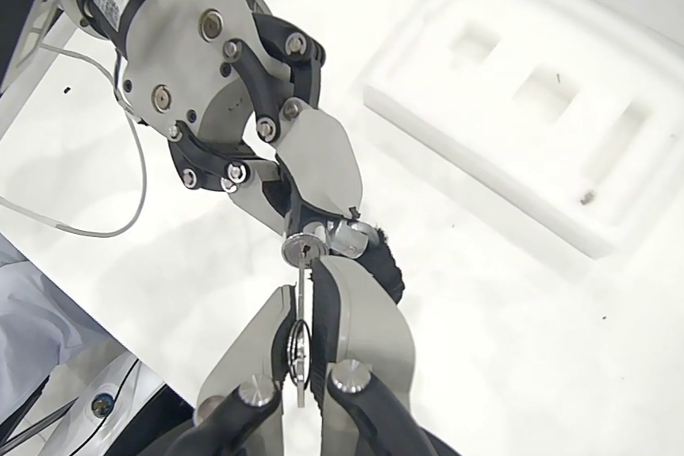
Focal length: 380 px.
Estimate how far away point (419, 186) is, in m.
0.414
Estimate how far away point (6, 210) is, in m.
0.507
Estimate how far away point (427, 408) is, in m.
0.385
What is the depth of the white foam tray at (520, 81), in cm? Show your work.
Real size ~ 21.2 cm
Opposite edges: (484, 184), (602, 8)
Apparent size = sqrt((602 - 484)**2 + (184 - 8)**2) = 212 px
Depth = focal length * real size / apparent size = 380 * 21.2 / 212 = 38.0 cm
